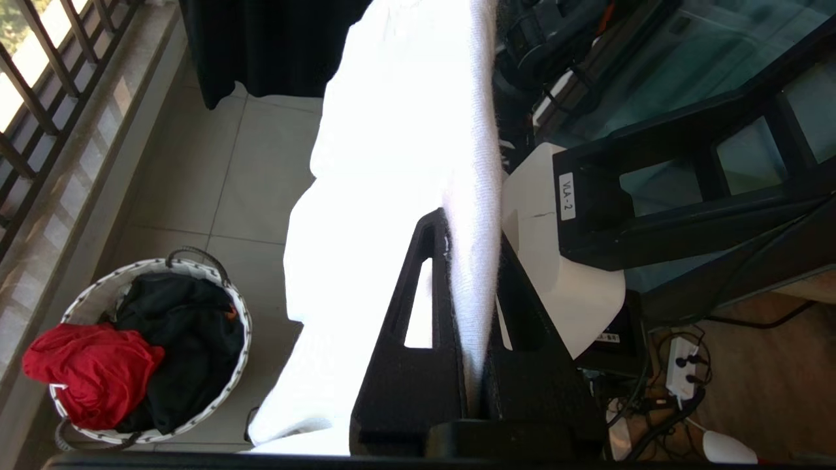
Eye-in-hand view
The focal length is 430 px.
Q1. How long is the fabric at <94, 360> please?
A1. 228 millimetres

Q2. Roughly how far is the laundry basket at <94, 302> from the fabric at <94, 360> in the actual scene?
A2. 167 millimetres

